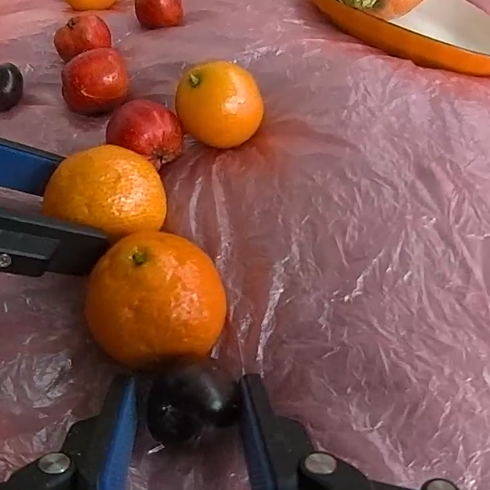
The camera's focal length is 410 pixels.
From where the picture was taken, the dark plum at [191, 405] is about 10.1 centimetres away.
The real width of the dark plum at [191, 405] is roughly 2.4 centimetres.
